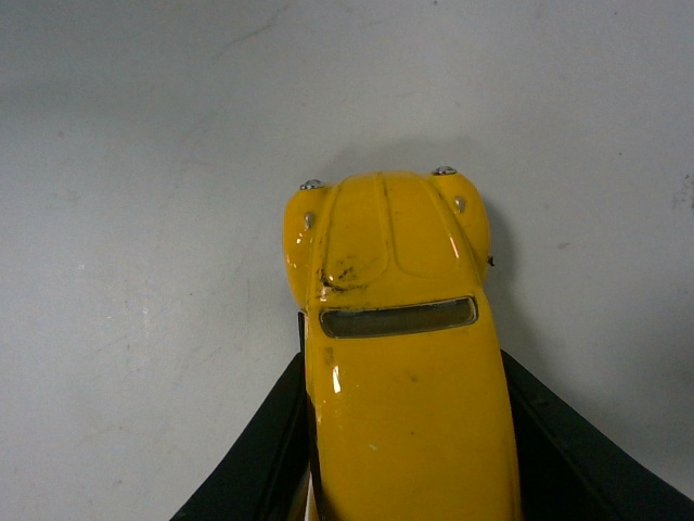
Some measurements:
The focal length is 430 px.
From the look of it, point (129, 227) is 0.120m from the camera.
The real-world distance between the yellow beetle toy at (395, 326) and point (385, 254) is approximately 0.015m.
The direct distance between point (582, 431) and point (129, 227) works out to 0.117m.
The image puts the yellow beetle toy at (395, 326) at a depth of 0.082m.
